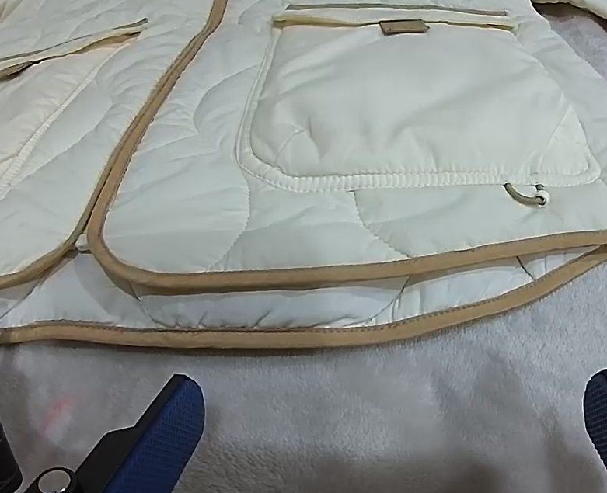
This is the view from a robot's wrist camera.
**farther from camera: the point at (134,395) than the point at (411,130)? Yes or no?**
No

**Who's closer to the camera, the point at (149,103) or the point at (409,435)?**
The point at (409,435)

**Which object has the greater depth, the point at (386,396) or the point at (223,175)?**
The point at (223,175)

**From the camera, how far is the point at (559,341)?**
0.156 meters

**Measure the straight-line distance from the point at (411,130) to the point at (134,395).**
0.162 meters

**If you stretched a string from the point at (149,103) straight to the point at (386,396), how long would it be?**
0.205 meters

